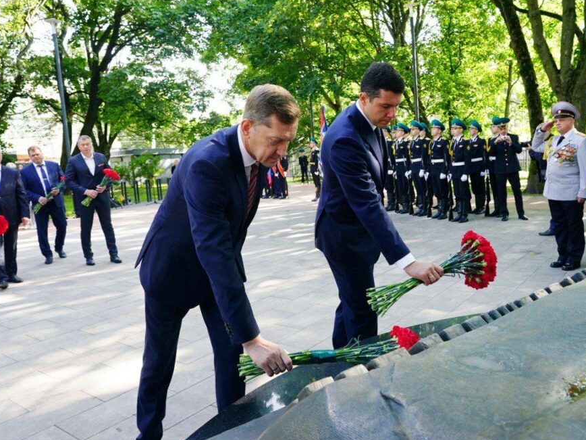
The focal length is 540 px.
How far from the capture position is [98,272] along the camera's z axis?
872 cm

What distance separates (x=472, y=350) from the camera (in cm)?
121

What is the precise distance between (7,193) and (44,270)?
1537 mm

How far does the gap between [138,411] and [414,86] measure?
1399 centimetres

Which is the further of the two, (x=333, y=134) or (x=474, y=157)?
(x=474, y=157)

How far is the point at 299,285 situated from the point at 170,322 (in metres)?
4.18

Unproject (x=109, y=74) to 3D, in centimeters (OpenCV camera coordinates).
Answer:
(-762, -604, 2255)

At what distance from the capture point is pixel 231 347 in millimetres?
2723

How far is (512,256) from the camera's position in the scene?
7793 millimetres

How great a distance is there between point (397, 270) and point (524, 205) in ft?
24.8

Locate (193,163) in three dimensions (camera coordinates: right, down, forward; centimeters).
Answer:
(-43, -24, 235)

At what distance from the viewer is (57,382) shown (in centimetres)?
426

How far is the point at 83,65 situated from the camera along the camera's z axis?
2609 centimetres

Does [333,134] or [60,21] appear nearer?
[333,134]

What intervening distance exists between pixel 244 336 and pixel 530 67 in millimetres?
16012

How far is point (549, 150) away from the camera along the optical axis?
769 centimetres

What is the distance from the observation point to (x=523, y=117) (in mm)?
40894

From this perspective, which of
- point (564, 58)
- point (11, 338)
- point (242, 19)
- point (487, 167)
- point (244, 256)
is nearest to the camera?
point (11, 338)

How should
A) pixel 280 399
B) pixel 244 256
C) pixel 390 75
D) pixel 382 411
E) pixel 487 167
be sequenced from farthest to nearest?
pixel 487 167 > pixel 244 256 > pixel 390 75 > pixel 280 399 > pixel 382 411

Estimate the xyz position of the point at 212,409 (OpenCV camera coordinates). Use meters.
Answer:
(-0.54, 1.28, 3.64)

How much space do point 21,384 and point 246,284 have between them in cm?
333

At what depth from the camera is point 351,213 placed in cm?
328

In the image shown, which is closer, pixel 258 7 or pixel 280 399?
pixel 280 399
